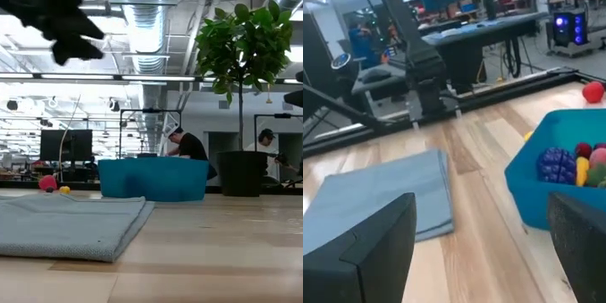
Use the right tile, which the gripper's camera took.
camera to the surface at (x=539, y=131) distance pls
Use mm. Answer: 388mm
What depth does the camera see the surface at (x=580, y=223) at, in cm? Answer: 8.1cm
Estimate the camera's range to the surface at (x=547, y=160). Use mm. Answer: 353mm
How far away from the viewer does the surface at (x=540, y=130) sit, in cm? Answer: 39.1cm
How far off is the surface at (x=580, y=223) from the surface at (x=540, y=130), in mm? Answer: 323mm
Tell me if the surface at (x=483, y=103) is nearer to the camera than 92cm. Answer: yes
